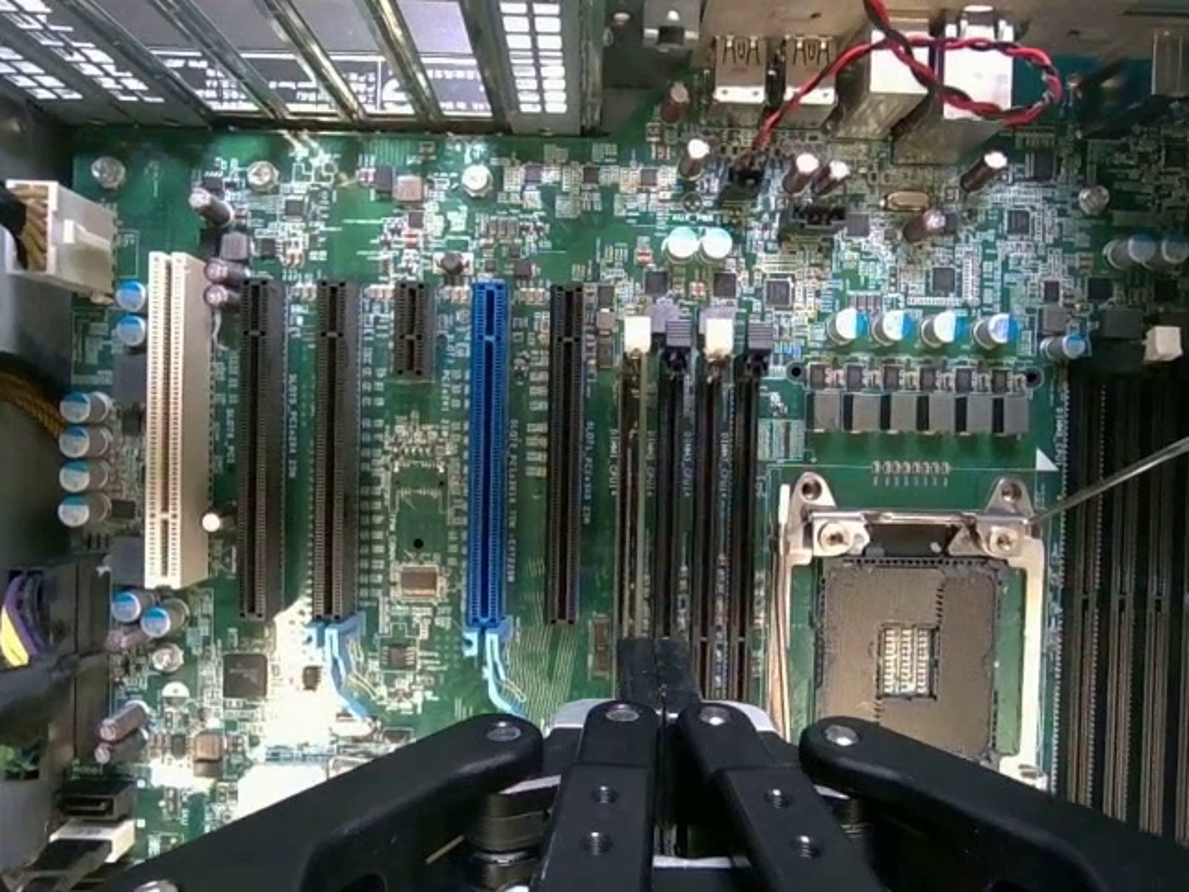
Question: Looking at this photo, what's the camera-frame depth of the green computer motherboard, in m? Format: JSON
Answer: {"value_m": 0.196}

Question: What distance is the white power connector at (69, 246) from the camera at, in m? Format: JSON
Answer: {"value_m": 0.175}

